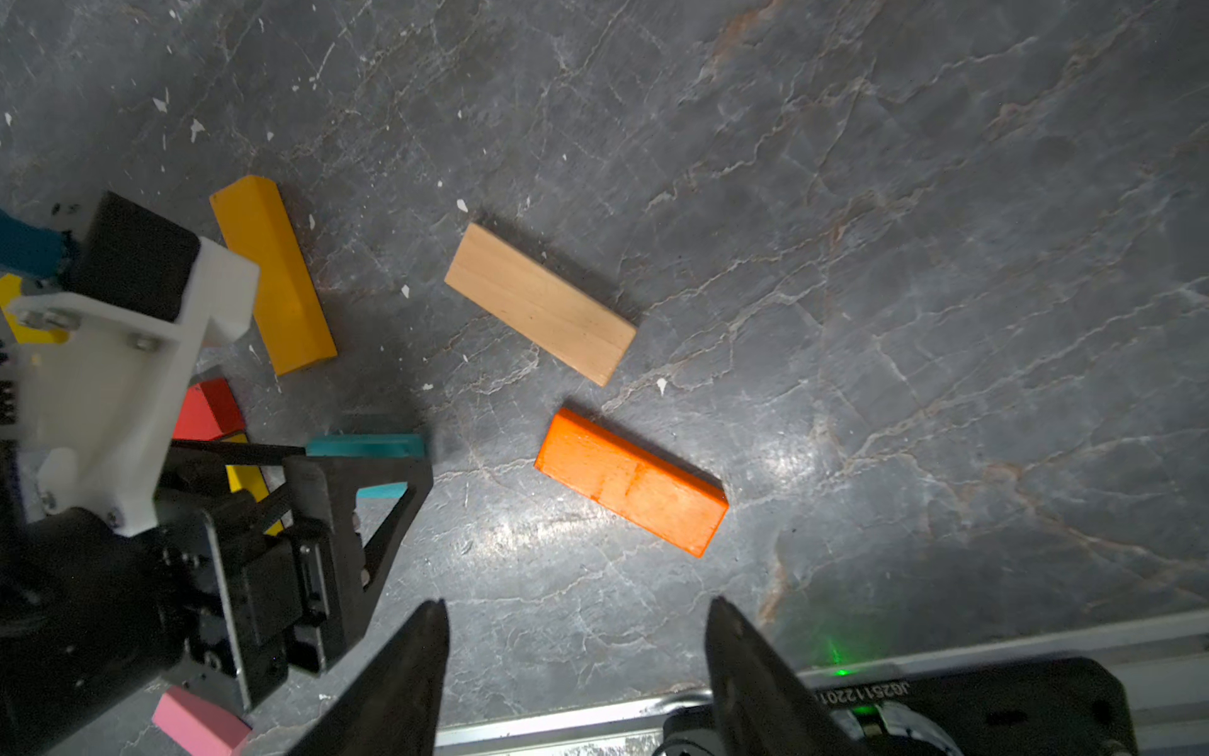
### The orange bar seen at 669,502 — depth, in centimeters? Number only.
19.9

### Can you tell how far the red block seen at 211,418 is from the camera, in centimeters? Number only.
23.6

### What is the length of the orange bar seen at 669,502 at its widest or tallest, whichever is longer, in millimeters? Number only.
89

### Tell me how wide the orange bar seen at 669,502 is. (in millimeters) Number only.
32

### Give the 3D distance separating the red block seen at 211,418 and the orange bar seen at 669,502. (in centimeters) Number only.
25.3

